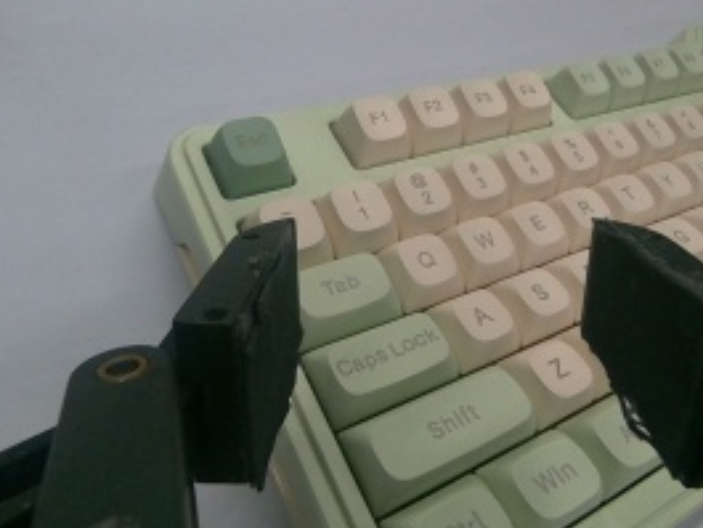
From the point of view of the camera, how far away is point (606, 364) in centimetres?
9.3

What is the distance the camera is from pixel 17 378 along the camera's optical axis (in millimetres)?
142

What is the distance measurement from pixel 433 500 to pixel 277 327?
53 millimetres

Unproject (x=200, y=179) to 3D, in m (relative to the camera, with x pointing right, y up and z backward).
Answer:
(-0.039, 0.022, -0.150)

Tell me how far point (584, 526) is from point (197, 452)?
0.277 ft

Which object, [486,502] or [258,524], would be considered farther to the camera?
[258,524]

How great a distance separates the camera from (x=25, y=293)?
15.6 centimetres

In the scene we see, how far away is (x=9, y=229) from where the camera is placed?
167 millimetres

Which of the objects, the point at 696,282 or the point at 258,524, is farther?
the point at 258,524

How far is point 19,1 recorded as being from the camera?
232 mm

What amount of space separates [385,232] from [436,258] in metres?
0.014

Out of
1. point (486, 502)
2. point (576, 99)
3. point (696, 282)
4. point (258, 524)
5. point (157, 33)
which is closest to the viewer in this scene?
point (696, 282)

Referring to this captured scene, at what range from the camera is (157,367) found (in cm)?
7.0

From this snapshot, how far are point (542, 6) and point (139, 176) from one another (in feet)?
0.780

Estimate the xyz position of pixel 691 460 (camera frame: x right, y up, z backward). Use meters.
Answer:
(0.043, -0.025, -0.071)

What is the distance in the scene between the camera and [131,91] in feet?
0.692

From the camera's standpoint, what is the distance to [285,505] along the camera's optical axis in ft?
0.428

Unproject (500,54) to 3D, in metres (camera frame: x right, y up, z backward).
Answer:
(0.071, 0.100, -0.269)

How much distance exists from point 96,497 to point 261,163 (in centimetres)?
10.4

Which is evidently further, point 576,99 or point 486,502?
point 576,99

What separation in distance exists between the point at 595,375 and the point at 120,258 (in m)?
0.130

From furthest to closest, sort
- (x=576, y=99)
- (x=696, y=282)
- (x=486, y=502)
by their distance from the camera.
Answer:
1. (x=576, y=99)
2. (x=486, y=502)
3. (x=696, y=282)

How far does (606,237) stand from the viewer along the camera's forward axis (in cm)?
9.4
